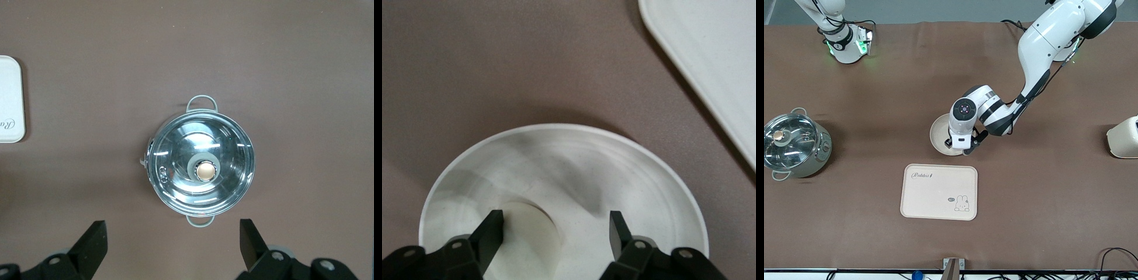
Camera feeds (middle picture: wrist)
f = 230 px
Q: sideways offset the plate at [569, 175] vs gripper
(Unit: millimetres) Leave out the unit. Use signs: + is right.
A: 10
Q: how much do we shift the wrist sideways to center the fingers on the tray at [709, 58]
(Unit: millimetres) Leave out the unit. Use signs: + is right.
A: 92
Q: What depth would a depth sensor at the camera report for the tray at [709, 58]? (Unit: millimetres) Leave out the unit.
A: 132
